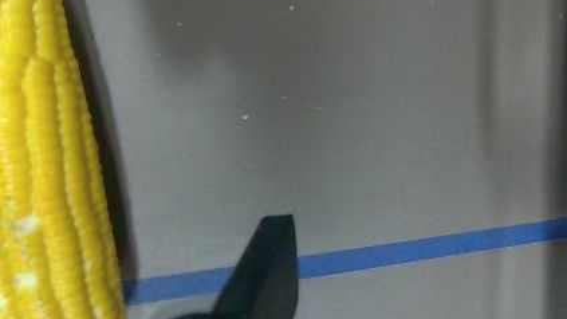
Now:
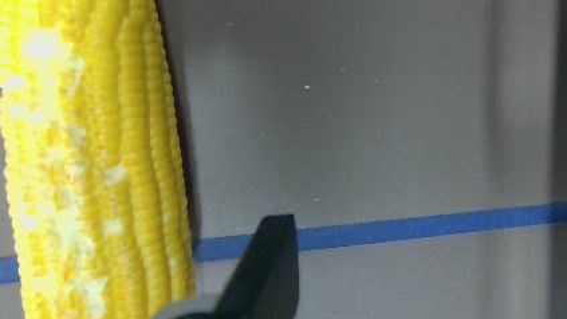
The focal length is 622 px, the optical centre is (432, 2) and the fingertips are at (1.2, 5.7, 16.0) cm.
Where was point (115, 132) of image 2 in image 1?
[24, 181]
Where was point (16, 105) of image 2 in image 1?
out of view
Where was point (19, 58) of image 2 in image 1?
out of view
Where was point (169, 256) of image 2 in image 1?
[94, 306]
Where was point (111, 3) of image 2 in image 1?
[15, 44]
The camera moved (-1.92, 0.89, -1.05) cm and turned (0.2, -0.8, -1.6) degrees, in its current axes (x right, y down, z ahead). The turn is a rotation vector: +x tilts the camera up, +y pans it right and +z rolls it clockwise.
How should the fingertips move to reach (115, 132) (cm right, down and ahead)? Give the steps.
Match in image 1: (24, 181)
Lens distortion: small
Without the rotation = (24, 181) rotated by (-0.2, 0.8, 1.6) degrees = (31, 170)
Shift in x = 31 - 115 = -84 px
Pixels from centre = 31 - 432 = -401 px
Depth = (focal length · move right - pixels from centre · move ahead) / shift = (622 · (-1.92) - (-401) · (-1.05)) / (-84) = (-1194.24 - 421.05) / (-84) = -1615.29 / (-84) = 19.2 cm
Right of the camera = (x - centre x) · depth / focal length = (115 - 432) · 19.2 / 622 = -9.8 cm
Down from the camera = (y - centre y) · depth / focal length = (132 - 2) · 19.2 / 622 = 4.0 cm
Offset = (right, down, depth) - fingertips = (-9.8, 4.0, 19.2) - (1.2, 5.7, 16.0) = (-11.0, -1.7, 3.2) cm
Between the fingers? no
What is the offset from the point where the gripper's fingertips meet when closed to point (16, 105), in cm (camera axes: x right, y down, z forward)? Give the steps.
Match in image 1: out of view, so can't triangulate
Depth by eye ≈ 18.2 cm
Right of the camera = (x - centre x) · depth / focal length = (16 - 432) · 18.2 / 622 = -12.2 cm
Down from the camera = (y - centre y) · depth / focal length = (105 - 2) · 18.2 / 622 = 3.0 cm
Offset = (right, down, depth) - fingertips = (-12.2, 3.0, 18.2) - (1.2, 5.7, 16.0) = (-13.4, -2.7, 2.2) cm
Between the fingers? no
